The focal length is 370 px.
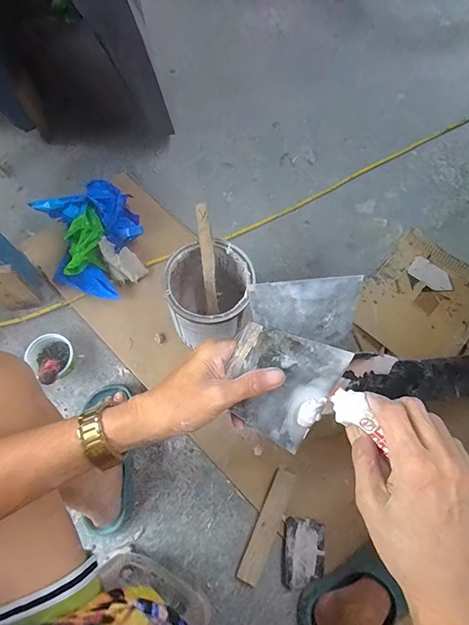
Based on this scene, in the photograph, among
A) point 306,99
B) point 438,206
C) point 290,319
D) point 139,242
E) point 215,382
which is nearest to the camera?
point 215,382

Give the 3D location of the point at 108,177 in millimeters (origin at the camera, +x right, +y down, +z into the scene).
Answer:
(-331, -357, 988)

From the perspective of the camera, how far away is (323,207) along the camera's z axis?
37.62 inches

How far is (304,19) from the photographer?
124.2cm

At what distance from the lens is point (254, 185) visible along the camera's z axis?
991 mm

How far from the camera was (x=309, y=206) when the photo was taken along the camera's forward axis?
0.96 meters

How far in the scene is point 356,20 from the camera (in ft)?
4.05

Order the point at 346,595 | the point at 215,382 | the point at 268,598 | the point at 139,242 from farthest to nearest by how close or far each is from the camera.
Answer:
the point at 139,242, the point at 268,598, the point at 346,595, the point at 215,382

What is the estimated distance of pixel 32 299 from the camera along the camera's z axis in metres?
0.82

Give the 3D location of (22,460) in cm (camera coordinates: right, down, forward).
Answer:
(-16.5, 11.5, 29.1)

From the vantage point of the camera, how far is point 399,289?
2.880 feet

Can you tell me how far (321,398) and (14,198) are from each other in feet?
3.11

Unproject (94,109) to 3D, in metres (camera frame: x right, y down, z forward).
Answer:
(-0.391, -0.565, 1.046)

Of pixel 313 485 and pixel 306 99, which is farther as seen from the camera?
pixel 306 99

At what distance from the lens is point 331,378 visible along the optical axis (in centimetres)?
33.6

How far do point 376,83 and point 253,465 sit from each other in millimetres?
1111

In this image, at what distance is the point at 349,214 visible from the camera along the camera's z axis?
3.143 ft

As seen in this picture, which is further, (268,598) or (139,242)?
(139,242)

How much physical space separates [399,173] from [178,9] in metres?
0.90

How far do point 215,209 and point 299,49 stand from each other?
0.66m

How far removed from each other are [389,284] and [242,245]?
35.8cm

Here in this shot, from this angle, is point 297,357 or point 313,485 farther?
point 313,485

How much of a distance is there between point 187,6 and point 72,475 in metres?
1.48
